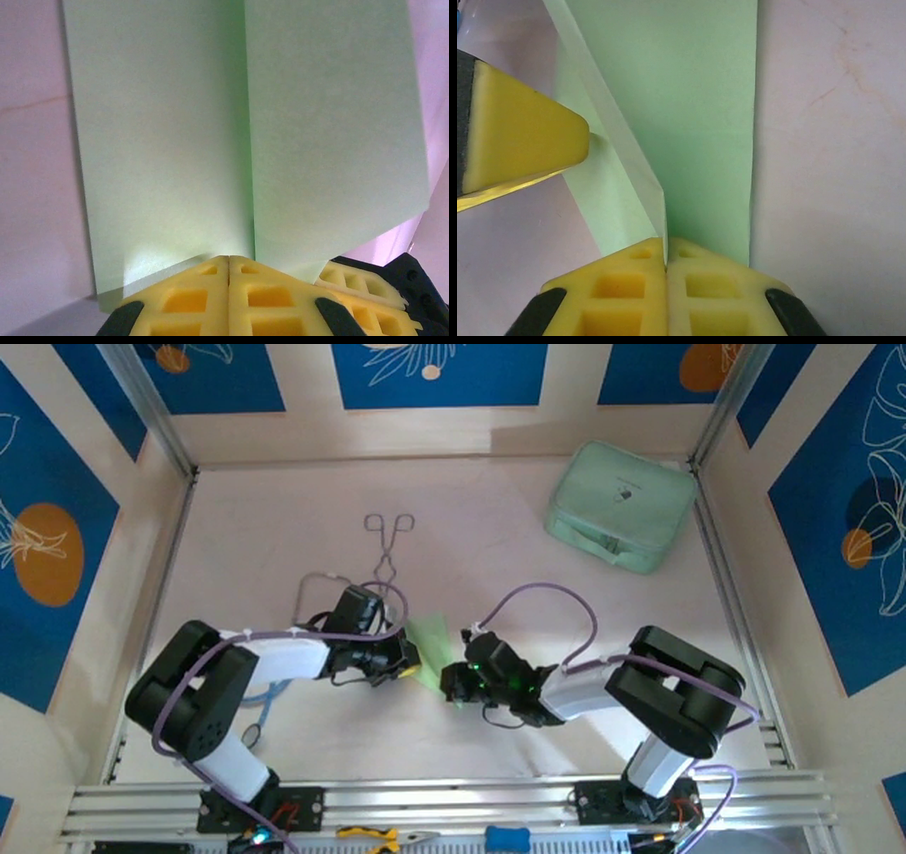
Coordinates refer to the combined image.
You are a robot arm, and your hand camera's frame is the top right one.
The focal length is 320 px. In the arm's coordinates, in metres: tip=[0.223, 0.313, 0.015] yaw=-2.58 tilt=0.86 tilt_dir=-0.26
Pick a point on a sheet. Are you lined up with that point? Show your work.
Sheet: at (688, 67)
Spot straight below the gripper: (675, 252)
Gap right in the image ~ 0.006 m
Gap up in the image ~ 0.056 m
Image right, in the arm's axes = (cos(yaw), sin(yaw)) = (cos(-2.58), sin(-2.58)) = (-0.846, -0.533)
Image up, in the arm's axes = (-sin(yaw), cos(yaw)) = (0.533, -0.846)
Move = gap right * image right + gap up * image up = 0.006 * (-0.846, -0.533) + 0.056 * (0.533, -0.846) = (0.025, -0.051) m
Goal = tip + move = (0.223, 0.313) + (0.025, -0.051) = (0.248, 0.262) m
Length of the move = sqrt(0.025**2 + (-0.051)**2) = 0.057 m
Lined up (within 0.02 m)? 0.057 >= 0.02, so no
